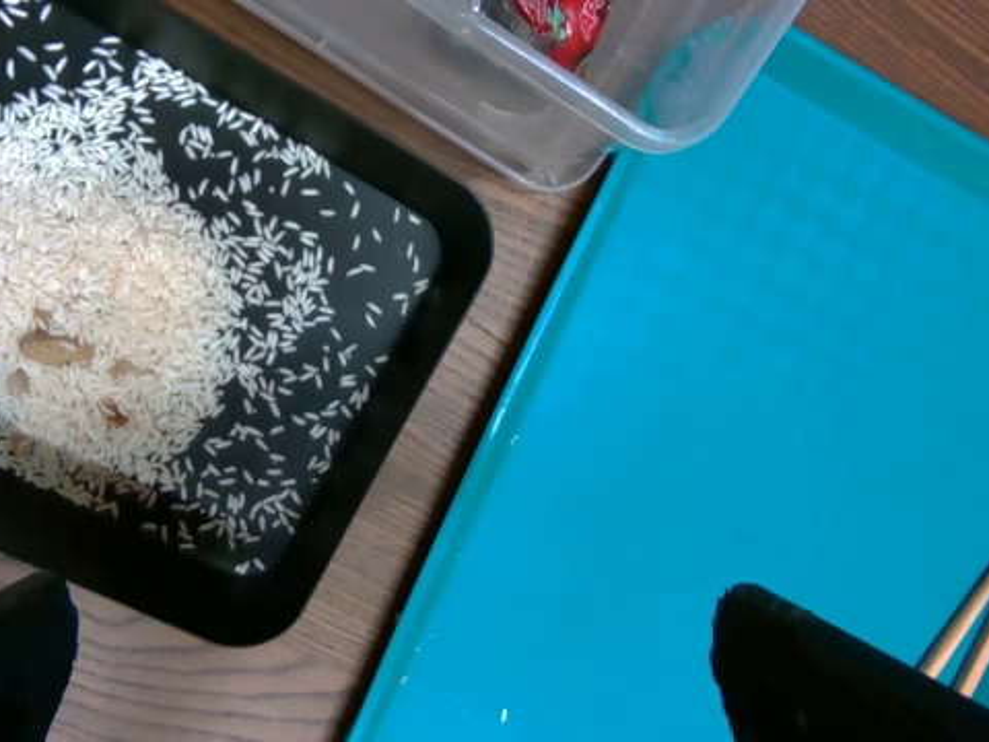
What about the teal tray seen at column 773, row 425, within 50 cm of the jaw tips?
Answer: Yes
What about the small brown food scrap seen at column 50, row 349, within 27 cm of the jaw tips?
Answer: Yes
